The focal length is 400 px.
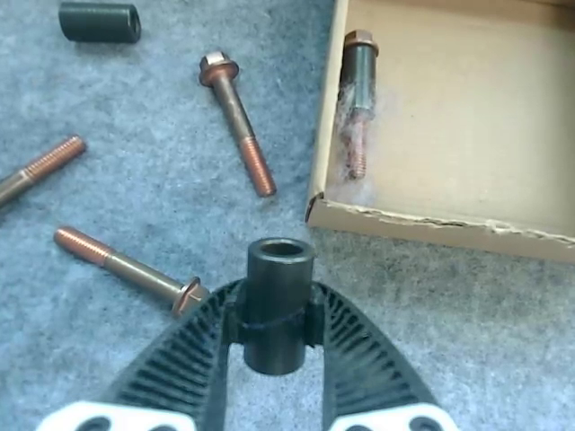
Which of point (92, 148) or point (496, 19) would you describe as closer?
point (92, 148)

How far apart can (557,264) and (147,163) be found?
20.8 centimetres

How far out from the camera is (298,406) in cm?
17.8

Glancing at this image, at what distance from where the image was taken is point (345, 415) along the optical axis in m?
0.077

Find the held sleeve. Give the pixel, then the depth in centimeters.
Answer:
(281,261), 10.9 centimeters

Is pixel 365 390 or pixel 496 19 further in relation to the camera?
pixel 496 19

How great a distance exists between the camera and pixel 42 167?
18.9 cm

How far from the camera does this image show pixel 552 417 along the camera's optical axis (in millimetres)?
184

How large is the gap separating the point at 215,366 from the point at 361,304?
114 mm

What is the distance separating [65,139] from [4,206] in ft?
0.137

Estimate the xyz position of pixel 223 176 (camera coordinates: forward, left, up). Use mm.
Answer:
(200, 37, 20)

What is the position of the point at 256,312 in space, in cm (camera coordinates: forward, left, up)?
(11.4, 1.2, -2.7)

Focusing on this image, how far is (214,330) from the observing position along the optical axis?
0.330 ft

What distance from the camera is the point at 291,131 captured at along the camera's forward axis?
208 mm

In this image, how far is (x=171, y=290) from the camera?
17.7 centimetres

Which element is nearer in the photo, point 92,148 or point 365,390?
point 365,390

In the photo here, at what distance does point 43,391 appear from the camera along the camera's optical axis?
17.2 cm
